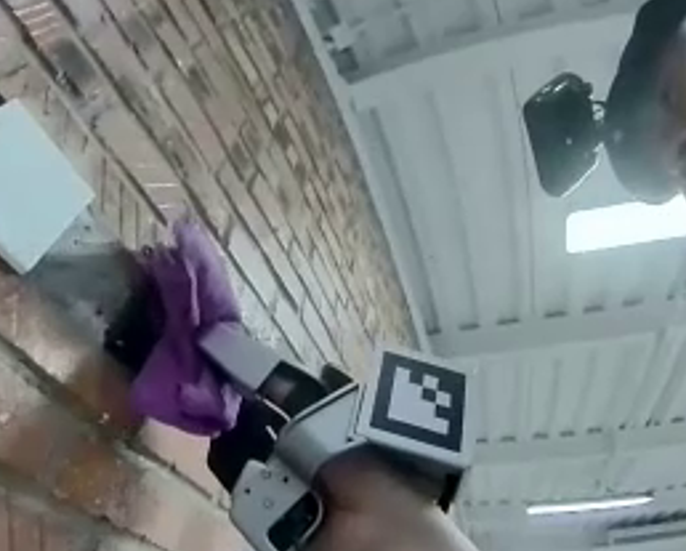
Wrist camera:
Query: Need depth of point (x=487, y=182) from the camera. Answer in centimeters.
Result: 162.9 centimeters
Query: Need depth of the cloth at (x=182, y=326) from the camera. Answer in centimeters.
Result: 26.7 centimeters
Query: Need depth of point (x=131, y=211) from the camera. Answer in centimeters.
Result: 30.4 centimeters
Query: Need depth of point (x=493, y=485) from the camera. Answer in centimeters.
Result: 268.6 centimeters
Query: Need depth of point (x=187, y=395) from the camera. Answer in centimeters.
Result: 25.0 centimeters
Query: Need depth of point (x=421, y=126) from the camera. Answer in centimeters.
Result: 149.4 centimeters
